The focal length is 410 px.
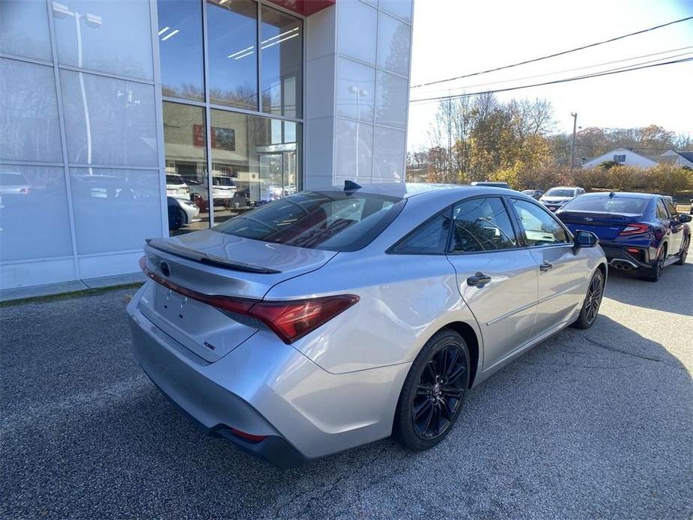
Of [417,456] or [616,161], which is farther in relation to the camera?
[616,161]

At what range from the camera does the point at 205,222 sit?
8.70m

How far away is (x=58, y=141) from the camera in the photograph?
5824 mm

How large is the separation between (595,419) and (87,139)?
7.11m

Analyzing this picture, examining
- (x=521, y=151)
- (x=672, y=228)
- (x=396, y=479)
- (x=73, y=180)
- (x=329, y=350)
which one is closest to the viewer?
(x=329, y=350)

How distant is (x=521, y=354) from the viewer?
10.9ft

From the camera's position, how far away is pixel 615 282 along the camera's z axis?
7230mm

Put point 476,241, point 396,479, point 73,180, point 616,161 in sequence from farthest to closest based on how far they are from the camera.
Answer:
1. point 616,161
2. point 73,180
3. point 476,241
4. point 396,479

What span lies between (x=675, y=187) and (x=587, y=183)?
7.57 metres

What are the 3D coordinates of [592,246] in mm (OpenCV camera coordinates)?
(2370, -134, 3928)

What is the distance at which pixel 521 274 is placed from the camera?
308cm

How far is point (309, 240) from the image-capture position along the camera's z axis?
238cm

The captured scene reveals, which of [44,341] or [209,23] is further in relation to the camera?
[209,23]

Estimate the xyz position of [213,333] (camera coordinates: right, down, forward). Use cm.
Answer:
(-63, 35, 194)

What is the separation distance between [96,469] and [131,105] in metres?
5.89

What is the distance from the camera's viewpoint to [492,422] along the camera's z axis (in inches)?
111

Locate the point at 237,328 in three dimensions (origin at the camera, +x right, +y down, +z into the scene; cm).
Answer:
(-50, 31, 186)

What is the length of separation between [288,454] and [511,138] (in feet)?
123

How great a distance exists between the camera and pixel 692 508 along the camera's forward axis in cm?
214

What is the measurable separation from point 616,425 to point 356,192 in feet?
8.08

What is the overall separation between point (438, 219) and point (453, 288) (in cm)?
49

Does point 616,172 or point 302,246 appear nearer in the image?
point 302,246

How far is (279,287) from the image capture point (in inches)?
71.1
